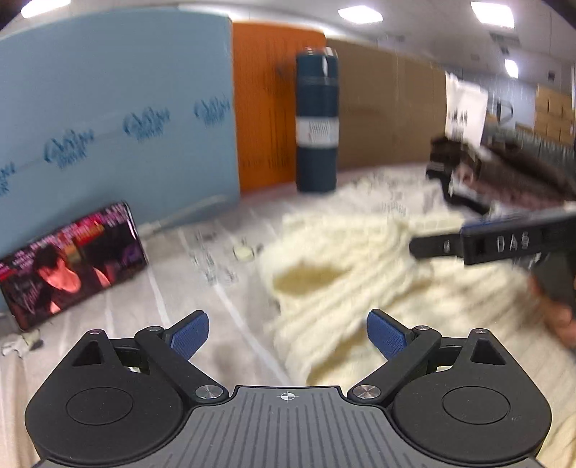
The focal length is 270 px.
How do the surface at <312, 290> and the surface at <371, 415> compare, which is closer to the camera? surface at <371, 415>
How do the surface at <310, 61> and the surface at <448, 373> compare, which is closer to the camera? surface at <448, 373>
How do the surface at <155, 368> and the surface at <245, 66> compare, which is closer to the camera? surface at <155, 368>
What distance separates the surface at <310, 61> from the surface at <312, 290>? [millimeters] 318
